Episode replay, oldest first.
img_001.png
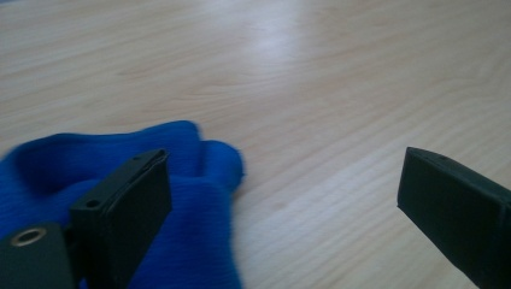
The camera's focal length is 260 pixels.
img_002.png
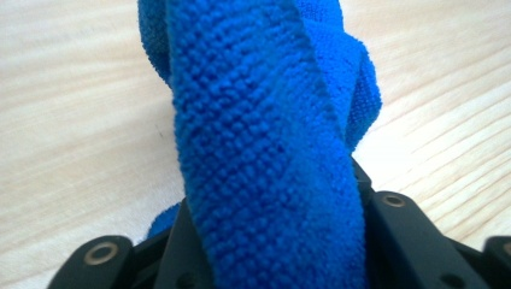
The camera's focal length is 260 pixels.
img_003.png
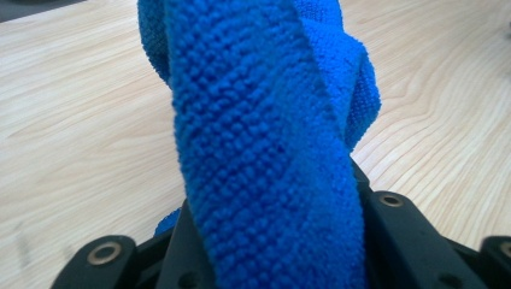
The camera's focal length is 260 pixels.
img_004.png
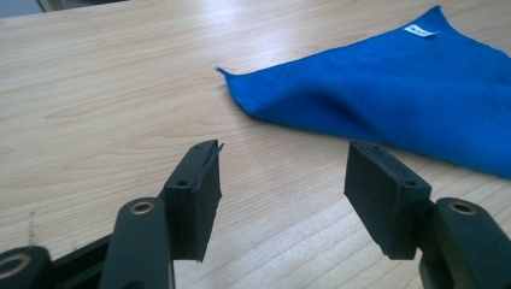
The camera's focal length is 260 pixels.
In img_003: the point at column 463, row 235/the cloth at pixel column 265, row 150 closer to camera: cloth at pixel column 265, row 150
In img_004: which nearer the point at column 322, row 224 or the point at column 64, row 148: point at column 322, row 224
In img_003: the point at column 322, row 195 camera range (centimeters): 6.0
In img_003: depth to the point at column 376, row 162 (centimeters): 20.1
